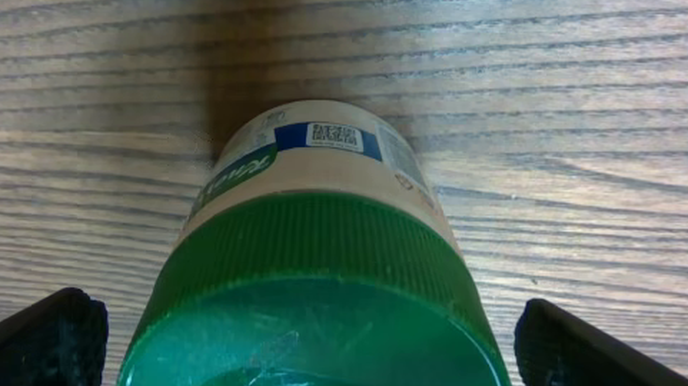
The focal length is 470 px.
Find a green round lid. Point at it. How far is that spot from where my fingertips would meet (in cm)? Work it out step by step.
Where the fingertips would meet: at (303, 318), depth ≈ 9.5 cm
Green round lid: at (313, 312), depth ≈ 6.8 cm
Forward = object depth - fingertip depth = 6.8 - 9.5 = -2.7 cm
Right of the fingertips ≈ 0.2 cm
Down from the fingertips ≈ -1.0 cm
Distance = sqrt(forward^2 + right^2 + down^2) = sqrt((-2.7)^2 + 0.2^2 + (-1.0)^2) = 2.9 cm
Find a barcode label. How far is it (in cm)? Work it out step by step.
Position in the image: (326, 136)
Edge pixels: (308, 133), (362, 140)
Apparent span = sqrt((362 - 308)^2 + (140 - 133)^2) = 54 px
Physical span ≈ 1.3 cm
Depth = focal length * physical span / apparent span = 470 * 1.3 / 54 = 11.3 cm
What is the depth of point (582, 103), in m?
0.139
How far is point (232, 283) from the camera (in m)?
0.067
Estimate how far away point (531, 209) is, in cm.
15.4
